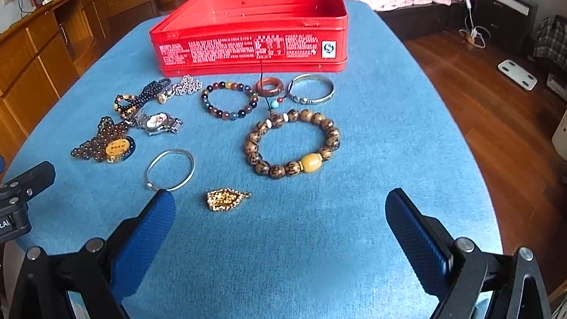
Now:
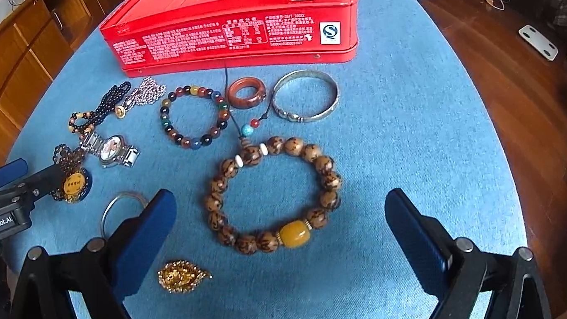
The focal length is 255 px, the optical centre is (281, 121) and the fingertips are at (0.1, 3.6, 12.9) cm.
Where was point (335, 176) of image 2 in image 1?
[335, 129]
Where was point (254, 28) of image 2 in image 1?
[277, 43]
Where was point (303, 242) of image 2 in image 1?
[316, 168]
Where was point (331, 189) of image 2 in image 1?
[333, 135]
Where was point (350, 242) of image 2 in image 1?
[348, 170]
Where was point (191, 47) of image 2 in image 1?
[227, 54]
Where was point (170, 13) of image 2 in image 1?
[213, 27]
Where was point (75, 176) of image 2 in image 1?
[119, 141]
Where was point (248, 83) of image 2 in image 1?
[270, 81]
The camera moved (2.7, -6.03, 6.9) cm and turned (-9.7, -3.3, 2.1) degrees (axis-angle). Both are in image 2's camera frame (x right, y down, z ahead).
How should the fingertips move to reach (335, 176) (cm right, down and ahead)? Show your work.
In image 1: (335, 129)
Lens distortion: small
With the camera's turn undone = (335, 129) rotated by (9.7, 3.3, -2.1) degrees = (351, 83)
Parallax in y = 83 - 176 = -93 px
Pixels from centre = 83 - 121 = -38 px
Depth = (focal length * move down - pixels from centre * move ahead) / parallax = (255 * (-6.03) - (-38) * 6.9) / (-93) = (-1537.65 - (-262.2)) / (-93) = -1275.45 / (-93) = 13.7 cm
Right of the camera: about 3.1 cm
Down from the camera: about 3.0 cm
From the fingertips = (right, down, depth) - fingertips = (3.1, 3.0, 13.7) - (0.1, 3.6, 12.9) = (3.0, -0.6, 0.8) cm
Between the fingers? maybe
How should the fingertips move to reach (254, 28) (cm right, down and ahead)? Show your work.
In image 1: (277, 43)
Lens distortion: small
With the camera's turn undone = (277, 43) rotated by (9.7, 3.3, -2.1) degrees = (288, -7)
Parallax in y = -7 - 28 = -35 px
Pixels from centre = -7 - 121 = -128 px
Depth = (focal length * move down - pixels from centre * move ahead) / parallax = (255 * (-6.03) - (-128) * 6.9) / (-35) = (-1537.65 - (-883.2)) / (-35) = -654.45 / (-35) = 18.7 cm
Right of the camera: about -2.0 cm
Down from the camera: about -7.2 cm
From the fingertips = (right, down, depth) - fingertips = (-2.0, -7.2, 18.7) - (0.1, 3.6, 12.9) = (-2.1, -10.8, 5.8) cm
Between the fingers? no
